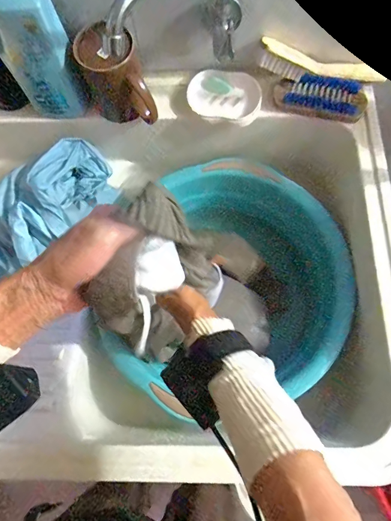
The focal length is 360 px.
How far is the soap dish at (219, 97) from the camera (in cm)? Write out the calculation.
Edges: (186, 97), (262, 97)
True size parallel to the image plane ~ 11.8 cm
Apparent size = 262 - 186 = 76 px
Distance = focal length * true size / apparent size = 360 * 11.8 / 76 = 55.9 cm
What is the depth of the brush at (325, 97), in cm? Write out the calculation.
Edges: (271, 93), (366, 108)
True size parallel to the image plane ~ 14.4 cm
Apparent size = sqrt((366 - 271)**2 + (108 - 93)**2) = 96 px
Distance = focal length * true size / apparent size = 360 * 14.4 / 96 = 54.0 cm
